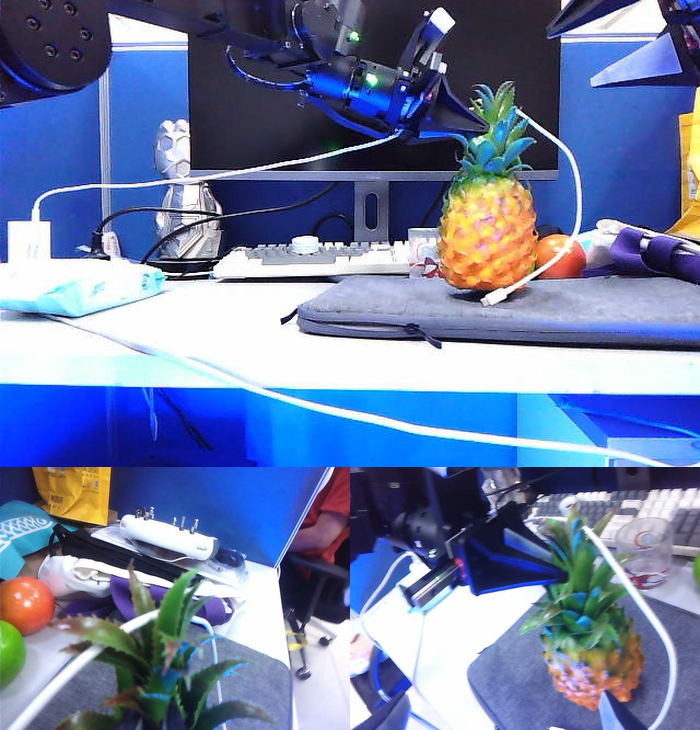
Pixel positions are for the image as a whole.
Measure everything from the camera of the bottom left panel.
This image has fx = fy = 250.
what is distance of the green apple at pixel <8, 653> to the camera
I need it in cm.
28
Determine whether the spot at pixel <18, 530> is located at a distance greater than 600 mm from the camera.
No
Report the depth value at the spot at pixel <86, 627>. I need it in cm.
8
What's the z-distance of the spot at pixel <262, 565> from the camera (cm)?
62
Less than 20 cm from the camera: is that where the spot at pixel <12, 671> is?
No
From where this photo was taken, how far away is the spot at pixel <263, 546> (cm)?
58
